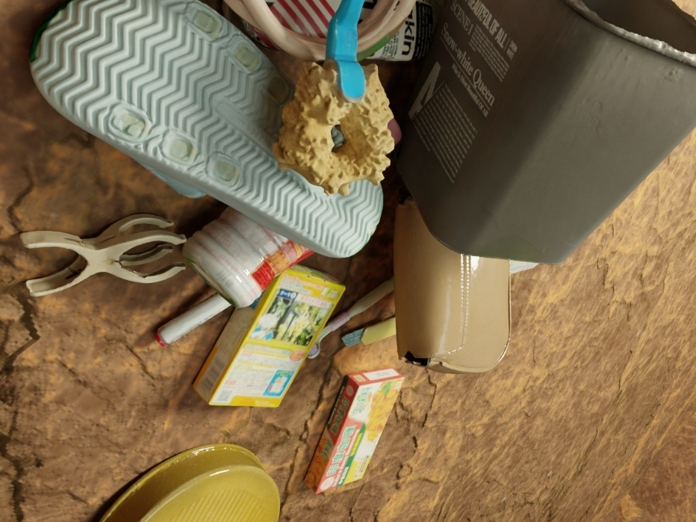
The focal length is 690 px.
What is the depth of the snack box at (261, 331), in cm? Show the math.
Endpoints: (308, 267), (229, 405)
Physical size: about 14.6 cm
Apparent size = sqrt((308 - 229)^2 + (405 - 267)^2) = 159 px
Depth = focal length * physical size / apparent size = 690 * 14.6 / 159 = 63.4 cm
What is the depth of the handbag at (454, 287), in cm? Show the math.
Endpoints: (414, 200), (414, 364)
Physical size: about 16.6 cm
Apparent size = 364 - 200 = 164 px
Depth = focal length * physical size / apparent size = 690 * 16.6 / 164 = 69.8 cm
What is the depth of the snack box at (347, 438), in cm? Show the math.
Endpoints: (376, 370), (328, 489)
Physical size: about 15.3 cm
Apparent size = sqrt((376 - 328)^2 + (489 - 370)^2) = 128 px
Depth = focal length * physical size / apparent size = 690 * 15.3 / 128 = 82.5 cm
